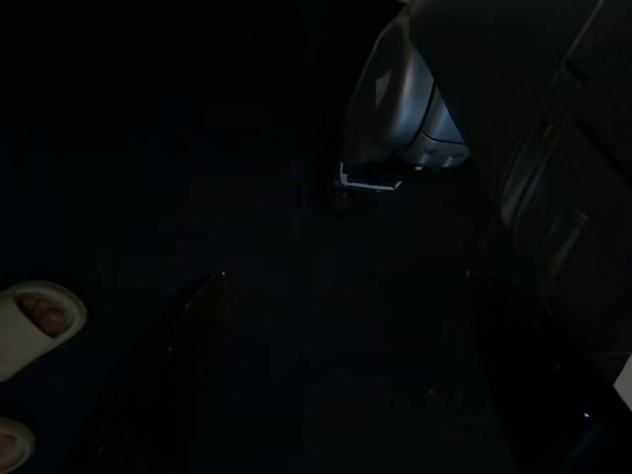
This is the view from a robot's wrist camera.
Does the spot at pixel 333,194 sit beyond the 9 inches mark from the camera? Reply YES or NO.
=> YES
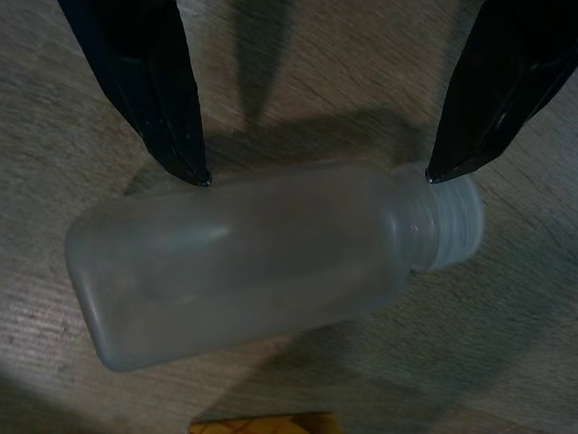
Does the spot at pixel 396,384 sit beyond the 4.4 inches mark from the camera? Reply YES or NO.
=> YES
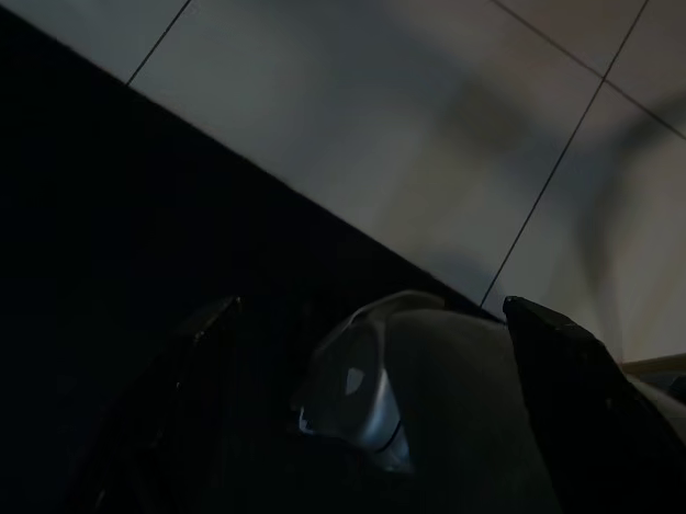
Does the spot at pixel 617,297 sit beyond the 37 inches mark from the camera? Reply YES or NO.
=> NO
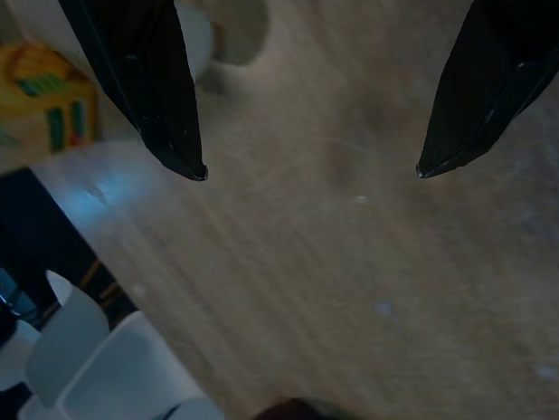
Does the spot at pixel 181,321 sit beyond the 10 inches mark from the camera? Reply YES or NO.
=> YES
